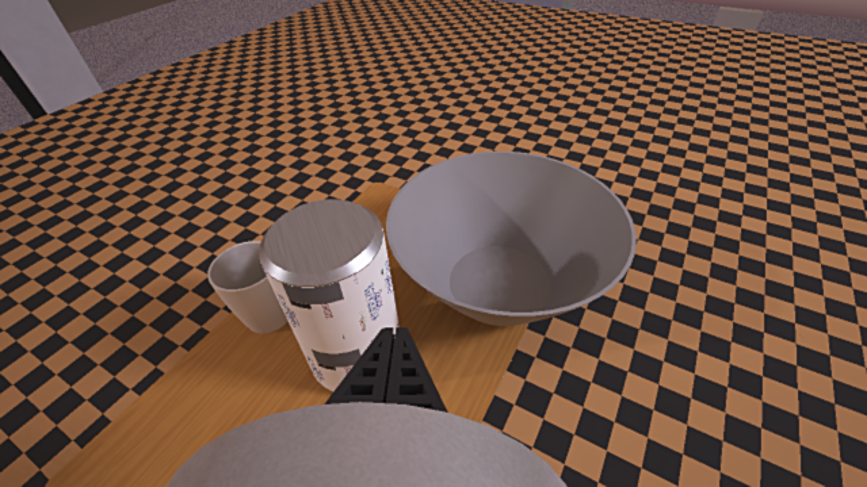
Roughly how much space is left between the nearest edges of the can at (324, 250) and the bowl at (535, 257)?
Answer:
0.9cm
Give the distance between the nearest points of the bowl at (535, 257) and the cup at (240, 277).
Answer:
8.0cm
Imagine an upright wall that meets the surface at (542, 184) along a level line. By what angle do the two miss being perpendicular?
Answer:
60°
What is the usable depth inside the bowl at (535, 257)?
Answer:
7.1cm
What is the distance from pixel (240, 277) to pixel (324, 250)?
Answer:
14.9cm
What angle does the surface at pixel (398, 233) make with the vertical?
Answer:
28°
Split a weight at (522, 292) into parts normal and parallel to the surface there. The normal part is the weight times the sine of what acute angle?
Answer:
90°
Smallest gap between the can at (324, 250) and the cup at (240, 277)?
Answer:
2.8cm
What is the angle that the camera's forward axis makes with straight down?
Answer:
46°
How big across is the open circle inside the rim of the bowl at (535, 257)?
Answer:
16.8cm
